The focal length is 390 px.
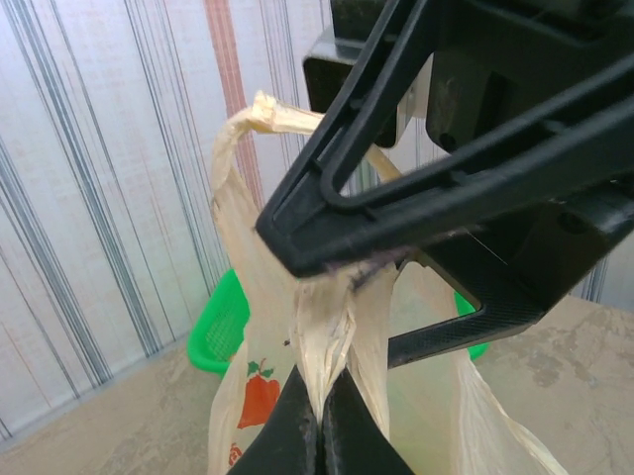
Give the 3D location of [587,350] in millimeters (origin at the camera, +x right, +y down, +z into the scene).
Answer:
(372, 157, 516)

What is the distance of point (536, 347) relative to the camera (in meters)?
0.534

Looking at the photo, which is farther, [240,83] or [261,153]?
[261,153]

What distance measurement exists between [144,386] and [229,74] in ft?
1.684

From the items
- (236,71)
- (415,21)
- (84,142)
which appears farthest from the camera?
(236,71)

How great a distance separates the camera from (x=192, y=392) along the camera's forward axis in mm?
544

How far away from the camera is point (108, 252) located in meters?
0.577

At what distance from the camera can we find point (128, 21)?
1.737 feet

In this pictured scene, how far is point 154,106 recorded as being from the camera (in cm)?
57.8

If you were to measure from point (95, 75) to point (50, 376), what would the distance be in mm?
433

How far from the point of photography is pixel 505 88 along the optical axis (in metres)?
0.109

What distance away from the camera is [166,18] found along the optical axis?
22.14 inches

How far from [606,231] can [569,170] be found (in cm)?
2.9

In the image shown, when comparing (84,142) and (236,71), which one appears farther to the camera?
(236,71)

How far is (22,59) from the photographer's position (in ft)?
1.519

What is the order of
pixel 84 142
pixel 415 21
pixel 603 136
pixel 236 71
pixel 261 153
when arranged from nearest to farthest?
1. pixel 603 136
2. pixel 415 21
3. pixel 84 142
4. pixel 236 71
5. pixel 261 153

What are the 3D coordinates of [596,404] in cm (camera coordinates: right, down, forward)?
(33.1, 19.7, 44.5)

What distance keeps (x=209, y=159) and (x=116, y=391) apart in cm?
38.8

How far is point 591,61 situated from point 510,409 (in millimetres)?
476

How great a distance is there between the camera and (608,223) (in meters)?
0.085

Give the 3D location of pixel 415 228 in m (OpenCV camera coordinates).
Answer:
(0.018, -0.001, 0.069)

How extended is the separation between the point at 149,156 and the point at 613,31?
1.978 feet

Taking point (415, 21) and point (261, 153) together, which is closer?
point (415, 21)
